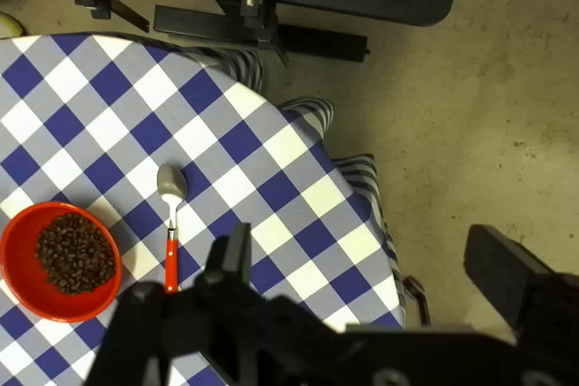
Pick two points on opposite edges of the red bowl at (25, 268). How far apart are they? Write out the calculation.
Real span ≈ 16.1 cm
Edges: (22, 210), (98, 314)
Span in pixels = √((98 − 22)² + (314 − 210)²) = 129 px
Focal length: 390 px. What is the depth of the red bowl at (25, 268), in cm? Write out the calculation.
Distance = focal length × real span ÷ span in pixels = 390 × 16.1 ÷ 129 = 48.7 cm
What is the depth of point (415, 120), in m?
1.19
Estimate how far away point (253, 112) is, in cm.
49.8
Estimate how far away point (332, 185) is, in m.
0.51
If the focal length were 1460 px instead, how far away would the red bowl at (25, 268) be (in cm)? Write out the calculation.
Distance = focal length × real span ÷ span in pixels = 1460 × 16.1 ÷ 129 = 182.2 cm
